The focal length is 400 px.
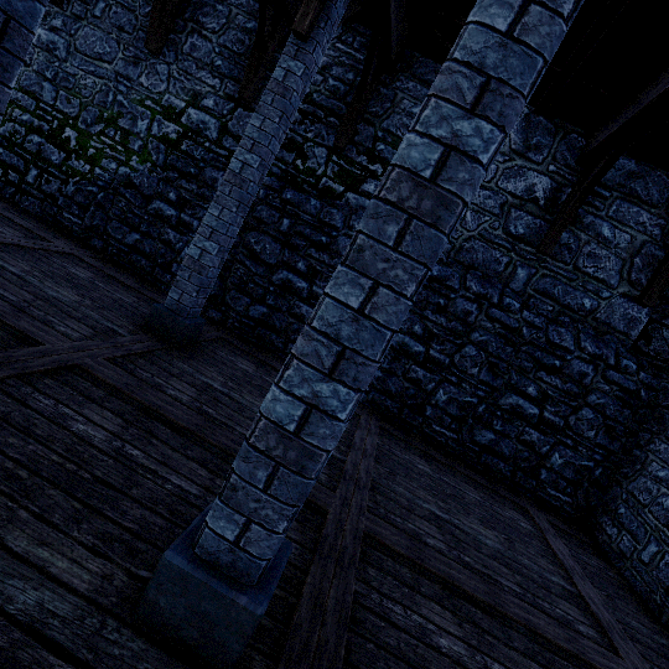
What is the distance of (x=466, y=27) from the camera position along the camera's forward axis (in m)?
1.57

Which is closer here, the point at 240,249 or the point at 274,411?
the point at 274,411

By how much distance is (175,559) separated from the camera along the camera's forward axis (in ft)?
6.06

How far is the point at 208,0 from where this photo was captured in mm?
7609

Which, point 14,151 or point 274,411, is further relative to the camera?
point 14,151

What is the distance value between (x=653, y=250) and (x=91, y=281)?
919cm

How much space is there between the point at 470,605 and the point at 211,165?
26.2 ft

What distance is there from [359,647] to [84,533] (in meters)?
1.69

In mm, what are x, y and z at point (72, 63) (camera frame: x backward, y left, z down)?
(-8138, 5175, -5363)

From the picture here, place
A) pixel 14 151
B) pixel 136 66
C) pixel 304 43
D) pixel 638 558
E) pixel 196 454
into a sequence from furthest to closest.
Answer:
pixel 14 151 > pixel 136 66 > pixel 638 558 > pixel 304 43 > pixel 196 454

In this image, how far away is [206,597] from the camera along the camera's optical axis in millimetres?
1825

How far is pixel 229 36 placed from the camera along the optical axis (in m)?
7.59

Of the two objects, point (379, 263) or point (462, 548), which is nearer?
point (379, 263)

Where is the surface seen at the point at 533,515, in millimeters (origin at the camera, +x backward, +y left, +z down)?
(-5897, -3040, 2770)

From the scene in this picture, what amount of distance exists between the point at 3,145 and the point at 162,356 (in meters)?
7.26

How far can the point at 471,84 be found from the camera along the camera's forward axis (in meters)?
1.56

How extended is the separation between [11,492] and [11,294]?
3.15 metres

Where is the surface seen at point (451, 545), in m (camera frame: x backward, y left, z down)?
(-3.97, -1.20, 2.15)

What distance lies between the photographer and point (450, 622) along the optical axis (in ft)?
9.49

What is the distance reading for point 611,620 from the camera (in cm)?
402

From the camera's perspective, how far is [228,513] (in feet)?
6.07

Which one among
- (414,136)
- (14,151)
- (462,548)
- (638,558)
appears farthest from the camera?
(14,151)

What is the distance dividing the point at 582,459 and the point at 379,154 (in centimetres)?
644
